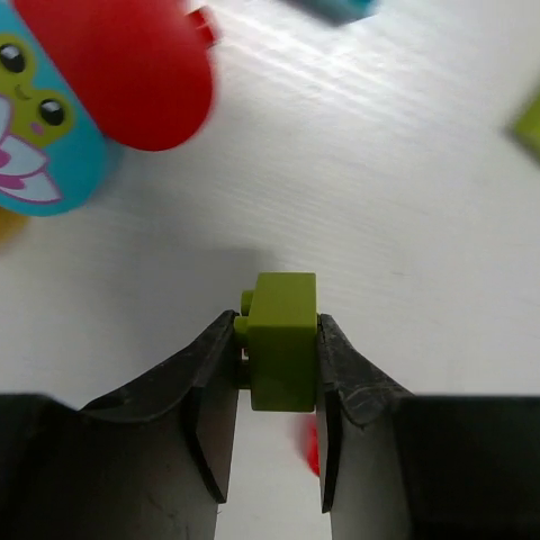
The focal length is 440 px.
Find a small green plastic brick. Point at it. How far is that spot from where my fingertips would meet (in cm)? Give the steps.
Where the fingertips would meet: at (278, 324), depth ~ 14.9 cm
Small green plastic brick: at (278, 329), depth ~ 12.3 cm
Forward = object depth - fingertip depth = 12.3 - 14.9 = -2.6 cm
Right of the fingertips ~ 0.1 cm
Down from the fingertips ~ -0.2 cm
Distance = sqrt(forward**2 + right**2 + down**2) = sqrt((-2.6)**2 + 0.1**2 + (-0.2)**2) = 2.6 cm
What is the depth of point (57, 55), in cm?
11.4
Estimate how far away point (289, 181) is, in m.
0.171
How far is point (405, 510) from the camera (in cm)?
3.7
